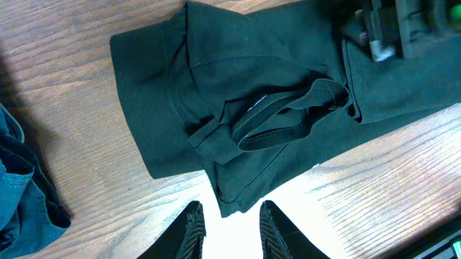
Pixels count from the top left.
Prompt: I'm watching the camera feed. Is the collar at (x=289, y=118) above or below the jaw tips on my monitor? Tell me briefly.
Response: In the photo, the collar at (x=289, y=118) is above the jaw tips.

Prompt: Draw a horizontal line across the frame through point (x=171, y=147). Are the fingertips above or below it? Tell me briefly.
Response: In the frame, the fingertips are below point (x=171, y=147).

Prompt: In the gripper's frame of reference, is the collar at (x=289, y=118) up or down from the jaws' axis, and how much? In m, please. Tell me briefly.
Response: It's 0.040m down.

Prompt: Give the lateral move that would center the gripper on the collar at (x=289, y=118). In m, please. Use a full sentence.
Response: The side offset from the fingertips to the collar at (x=289, y=118) works out to 0.069m to the right.

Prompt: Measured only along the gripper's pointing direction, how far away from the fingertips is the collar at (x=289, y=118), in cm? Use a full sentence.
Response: The collar at (x=289, y=118) lies ahead of the gripper tips, along the gripper axis, by 19.0cm.

